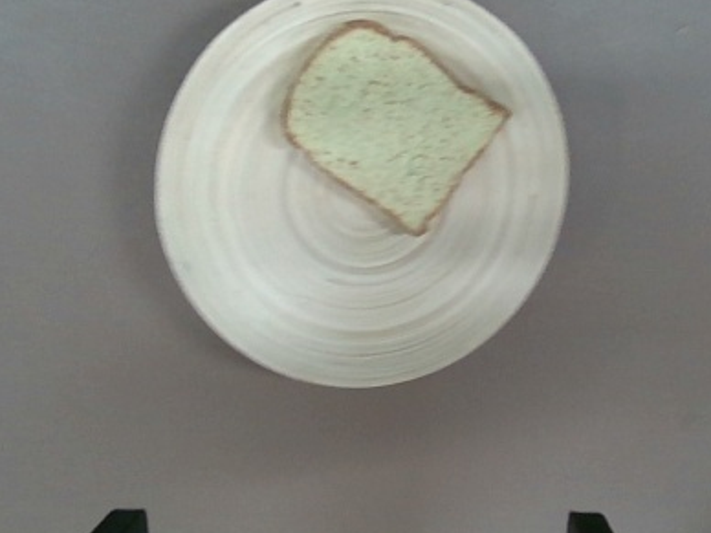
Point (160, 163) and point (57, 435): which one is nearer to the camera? point (160, 163)
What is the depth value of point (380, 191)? 53 cm
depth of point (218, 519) 61 cm
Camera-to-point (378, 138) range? 51 cm
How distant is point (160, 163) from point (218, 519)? 32 cm
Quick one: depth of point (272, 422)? 60 cm
